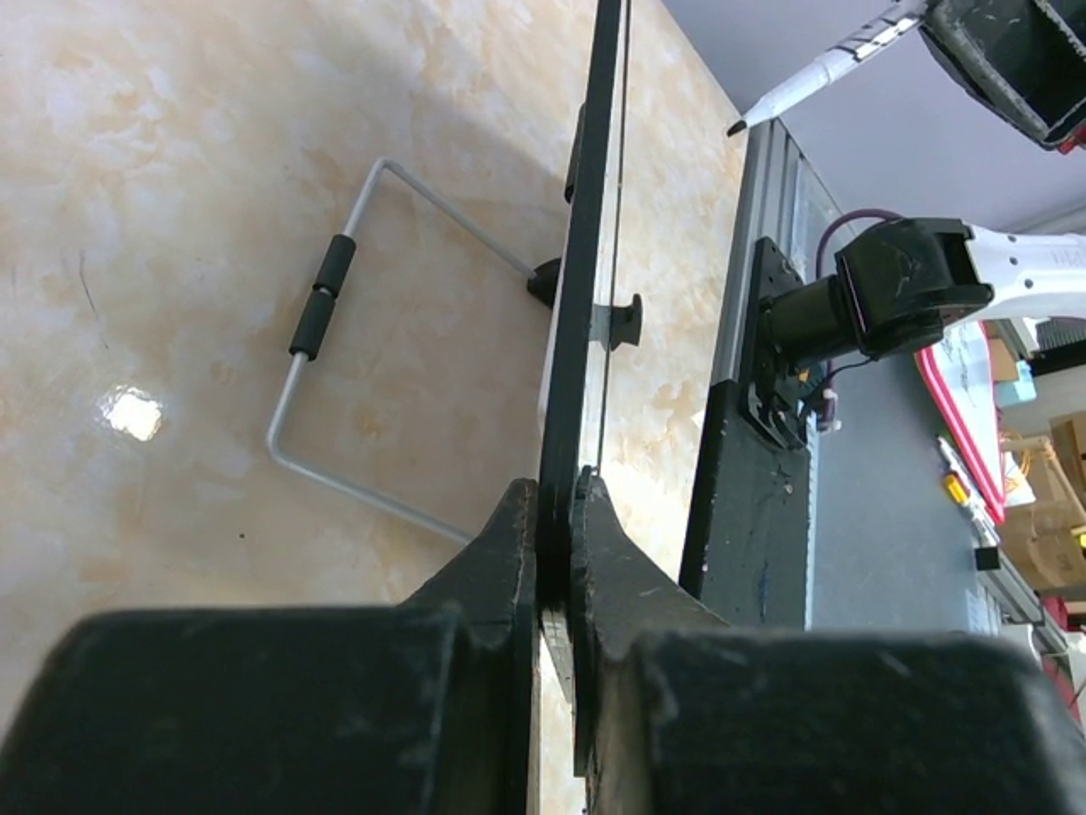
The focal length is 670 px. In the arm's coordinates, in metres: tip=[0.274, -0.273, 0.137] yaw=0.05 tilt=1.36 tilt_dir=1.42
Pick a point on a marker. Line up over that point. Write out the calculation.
Marker: pixel (823, 68)
Going straight down, the gripper lands at: (322, 566)
Gap right in the picture ≈ 0.070 m
Gap up in the picture ≈ 0.144 m
Picture right, in the arm's axes = (cos(yaw), sin(yaw)) = (cos(0.05), sin(0.05)) = (0.999, 0.050)
Picture up, in the arm's axes = (-sin(yaw), cos(yaw)) = (-0.050, 0.999)
Move = gap right × picture right + gap up × picture up = 0.070 × (0.999, 0.050) + 0.144 × (-0.050, 0.999) = (0.063, 0.147) m
Target = tip + move = (0.274, -0.273) + (0.063, 0.147) = (0.337, -0.126) m
Distance to move = √(0.063² + 0.147²) = 0.160 m
Lined up already (within 0.02 m)? 0.160 ≥ 0.02, so no
